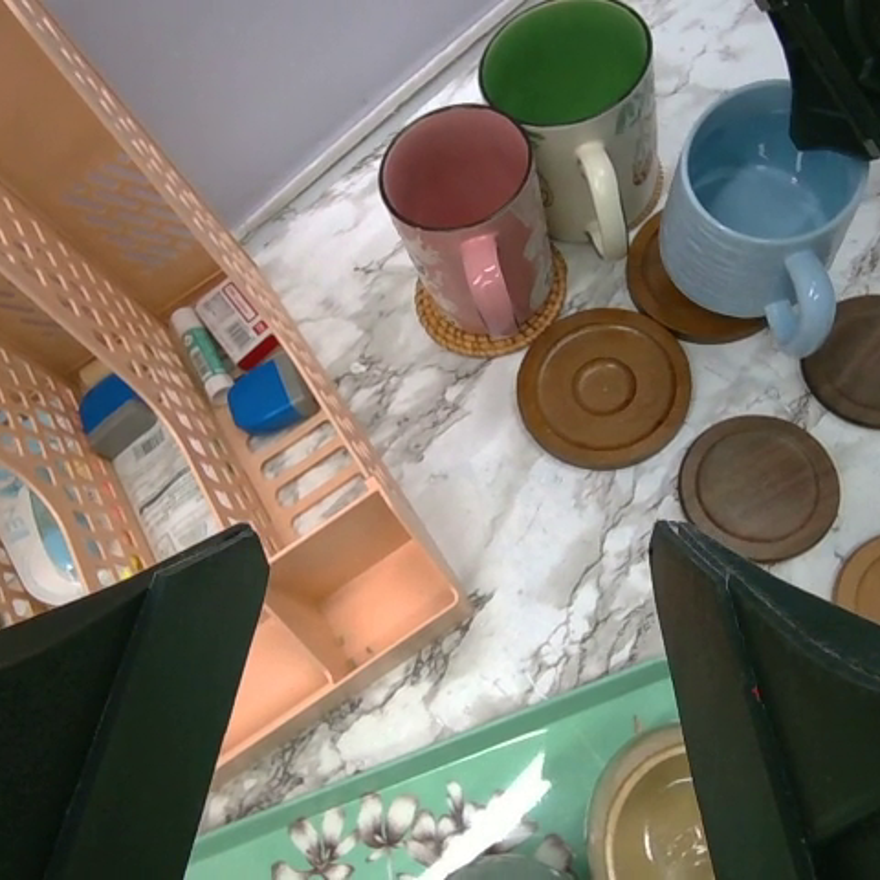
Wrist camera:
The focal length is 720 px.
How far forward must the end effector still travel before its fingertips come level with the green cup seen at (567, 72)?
16.2 in
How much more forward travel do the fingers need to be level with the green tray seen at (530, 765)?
1.4 in
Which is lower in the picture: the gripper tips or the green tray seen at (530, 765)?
The green tray seen at (530, 765)
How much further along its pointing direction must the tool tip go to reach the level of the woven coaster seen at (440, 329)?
11.8 in
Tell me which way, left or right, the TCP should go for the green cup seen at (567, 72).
Right
